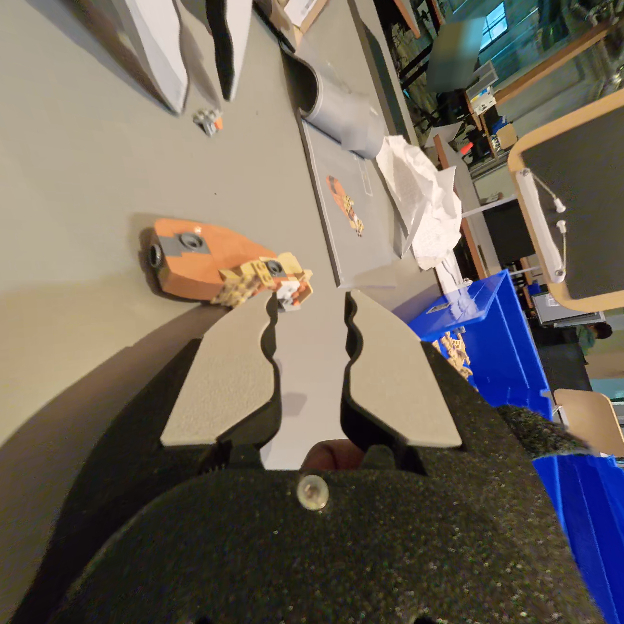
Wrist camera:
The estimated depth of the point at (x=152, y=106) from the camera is 16 cm.
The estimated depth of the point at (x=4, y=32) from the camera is 12 cm.
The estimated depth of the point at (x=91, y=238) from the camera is 13 cm.
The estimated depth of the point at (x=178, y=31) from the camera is 14 cm.
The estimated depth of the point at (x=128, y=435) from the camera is 6 cm.
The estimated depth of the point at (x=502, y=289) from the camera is 43 cm.
